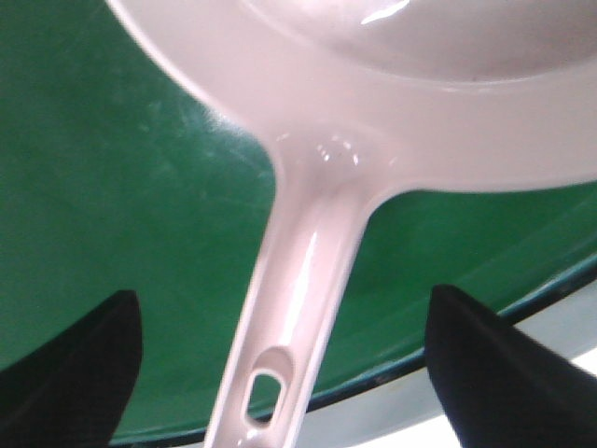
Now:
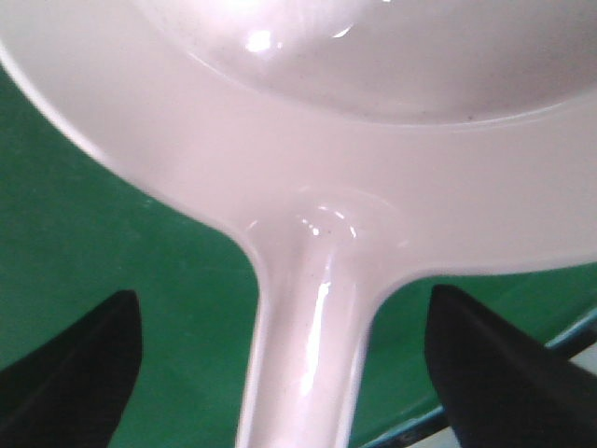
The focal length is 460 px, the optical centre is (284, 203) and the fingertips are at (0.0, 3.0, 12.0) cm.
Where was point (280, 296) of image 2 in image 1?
[292, 206]
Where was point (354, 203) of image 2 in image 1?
[360, 136]
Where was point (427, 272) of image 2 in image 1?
[412, 185]
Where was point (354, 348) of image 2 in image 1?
[344, 255]
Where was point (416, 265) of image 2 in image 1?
[403, 180]
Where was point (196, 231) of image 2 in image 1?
[219, 162]
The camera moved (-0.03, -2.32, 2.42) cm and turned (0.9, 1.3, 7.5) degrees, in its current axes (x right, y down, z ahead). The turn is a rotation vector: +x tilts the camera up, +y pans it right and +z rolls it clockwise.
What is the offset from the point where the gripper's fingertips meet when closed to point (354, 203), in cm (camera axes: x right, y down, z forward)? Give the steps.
Match in image 1: (360, 136)
Lens distortion: small
With the camera's turn undone = (360, 136) rotated by (-0.9, -1.3, -7.5) degrees = (340, 135)
Disparity in y = 135 − 203 = -68 px
Pixels from centre = 135 − 203 = -68 px
Depth = (focal length × move down − pixels from centre × move ahead) ÷ disparity = (460 × (-2.32) − (-68) × 2.42) ÷ (-68) = (-1067.2 − (-164.56)) ÷ (-68) = -902.64 ÷ (-68) = 13.3 cm
Right of the camera = (x − centre x) × depth ÷ focal length = (354 − 284) × 13.3 ÷ 460 = 2.0 cm
Down from the camera = (y − centre y) × depth ÷ focal length = (203 − 203) × 13.3 ÷ 460 = 0.0 cm
From the fingertips = (right, down, depth) − fingertips = (2.0, 0.0, 13.3) − (0.0, 3.0, 12.0) = (2.0, -3.0, 1.3) cm
Is that point where the fingertips would close? no
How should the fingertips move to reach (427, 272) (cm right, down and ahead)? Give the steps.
Match in image 1: (412, 185)
Lens distortion: small
With the camera's turn undone = (412, 185) rotated by (-0.9, -1.3, -7.5) degrees = (398, 177)
Disparity in y = 177 − 272 = -95 px
Pixels from centre = 177 − 203 = -26 px
Depth = (focal length × move down − pixels from centre × move ahead) ÷ disparity = (460 × (-2.32) − (-26) × 2.42) ÷ (-95) = (-1067.2 − (-62.92)) ÷ (-95) = -1004.28 ÷ (-95) = 10.6 cm
Right of the camera = (x − centre x) × depth ÷ focal length = (427 − 284) × 10.6 ÷ 460 = 3.3 cm
Down from the camera = (y − centre y) × depth ÷ focal length = (272 − 203) × 10.6 ÷ 460 = 1.6 cm
From the fingertips = (right, down, depth) − fingertips = (3.3, 1.6, 10.6) − (0.0, 3.0, 12.0) = (3.3, -1.4, -1.4) cm
Is that point where the fingertips would close? no
